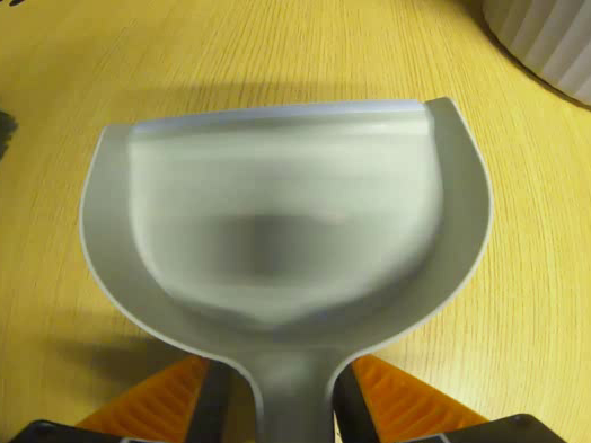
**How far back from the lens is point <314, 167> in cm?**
Around 17.7 centimeters.

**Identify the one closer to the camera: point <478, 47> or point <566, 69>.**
Looks like point <566, 69>.

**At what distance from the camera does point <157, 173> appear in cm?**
Roughly 17.5 centimeters from the viewpoint.

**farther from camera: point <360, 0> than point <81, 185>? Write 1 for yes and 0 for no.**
1

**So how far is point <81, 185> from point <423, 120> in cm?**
About 20.3 centimeters.

